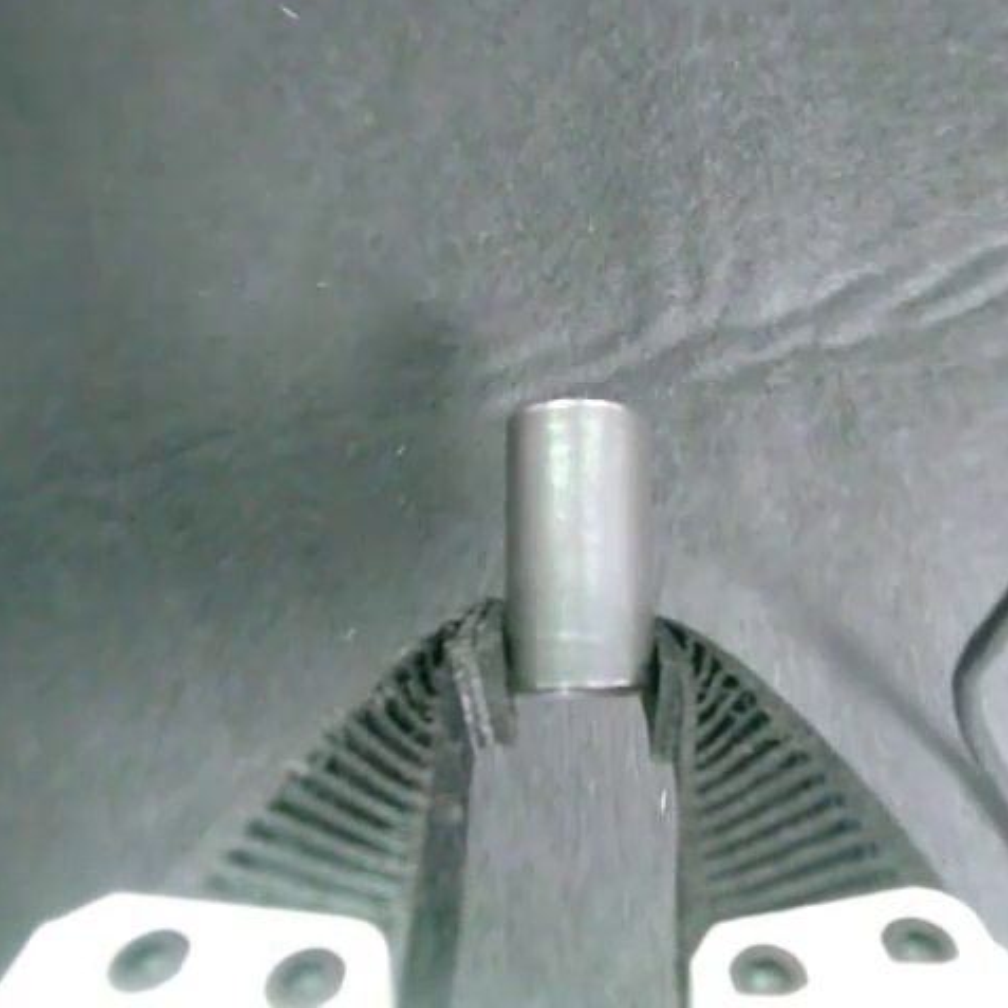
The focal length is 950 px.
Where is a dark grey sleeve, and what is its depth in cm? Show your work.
Pixel: (577, 533)
Edge pixels: (579, 398), (579, 692)
Apparent span = 692 - 398 = 294 px
True span ~ 3.9 cm
Distance from the camera = focal length * true span / apparent span = 950 * 3.9 / 294 = 12.6 cm
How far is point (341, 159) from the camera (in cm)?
16.5
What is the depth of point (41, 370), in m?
0.167
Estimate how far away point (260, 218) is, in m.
0.165
